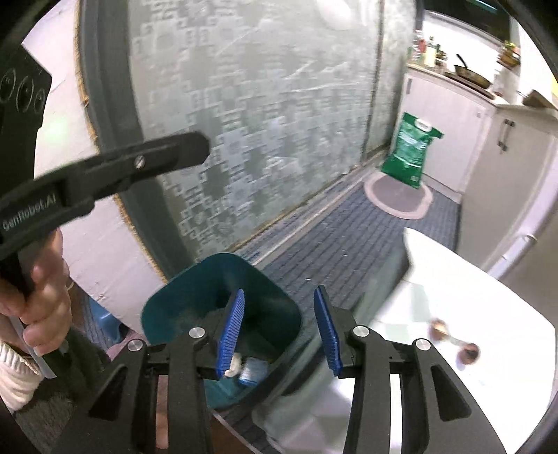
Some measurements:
The spot at pixel <391, 97> is how far from the camera?
Answer:
Roughly 942 mm.
How far is the spot at pixel <456, 193> from me, looking through this camera?
Answer:
Roughly 984 mm.
What's the distance between the spot at pixel <456, 193> and the spot at pixel <119, 129>?
Answer:
Roughly 1560 mm.
Tell me: the spot at pixel <140, 81> or the spot at pixel <239, 342>, which is nearer the camera?
Answer:
The spot at pixel <140, 81>.
Does the spot at pixel <211, 270> lie beyond 600 mm of the camera?
Answer:
No.
How far does the camera sit from the spot at pixel <285, 147>?
Answer:
Roughly 515 mm.
Find the depth of the spot at pixel <119, 129>.
Answer:
Roughly 207 mm.
